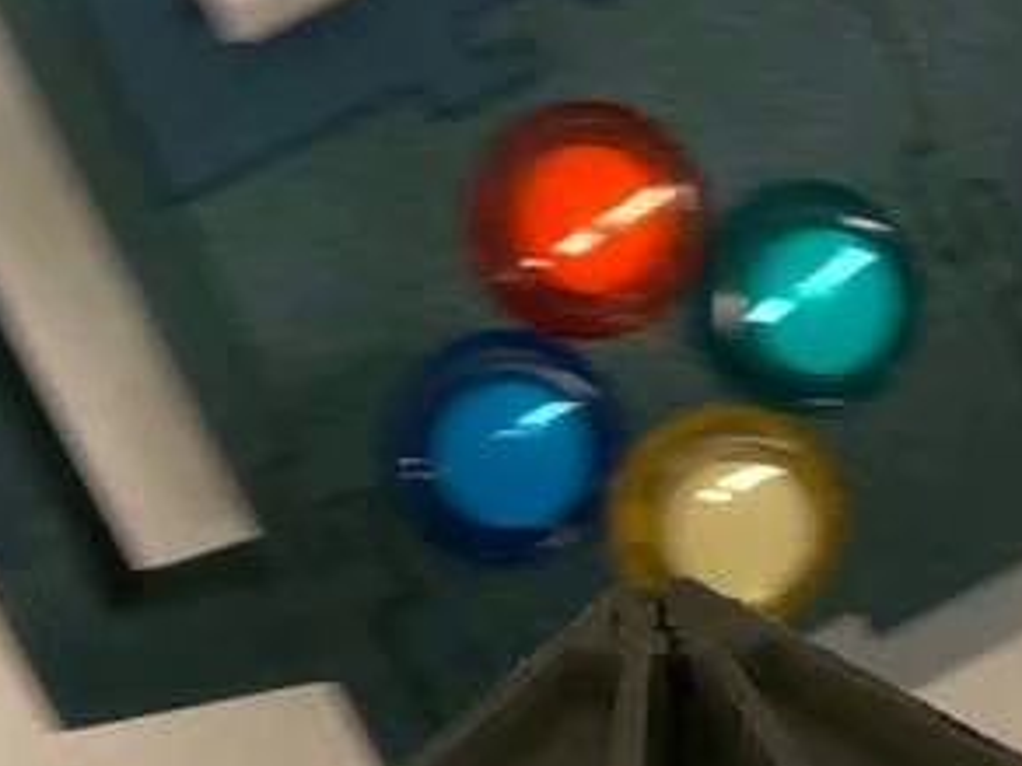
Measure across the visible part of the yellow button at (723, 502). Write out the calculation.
Real size ≈ 3.4 cm
Edges: (612, 477), (844, 530)
Size in the image = √((844 - 612)² + (530 - 477)²) = 238 px
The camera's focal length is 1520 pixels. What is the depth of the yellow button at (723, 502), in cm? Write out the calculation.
Distance = focal length · real size / size in the image = 1520 · 3.4 / 238 = 21.7 cm
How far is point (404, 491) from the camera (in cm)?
20.9
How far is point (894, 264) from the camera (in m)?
0.210
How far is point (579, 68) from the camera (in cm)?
20.9
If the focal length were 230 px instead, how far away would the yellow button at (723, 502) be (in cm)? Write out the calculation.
Distance = focal length · real size / size in the image = 230 · 3.4 / 238 = 3.3 cm
